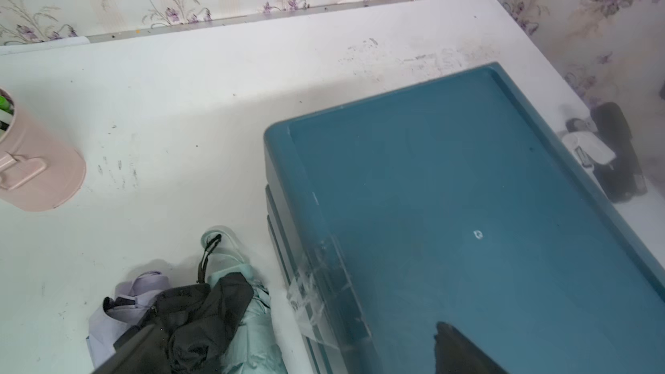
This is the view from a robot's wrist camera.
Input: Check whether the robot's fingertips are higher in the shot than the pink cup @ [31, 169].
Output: No.
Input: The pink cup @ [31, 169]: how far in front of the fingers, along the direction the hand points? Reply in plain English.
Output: In the gripper's forward direction, the gap from the tips to the pink cup @ [31, 169] measures 21.0 centimeters.
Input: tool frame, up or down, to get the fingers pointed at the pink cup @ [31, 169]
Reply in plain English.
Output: In the gripper frame, the vertical direction toward the pink cup @ [31, 169] is down.
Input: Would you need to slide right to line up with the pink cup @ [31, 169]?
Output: no
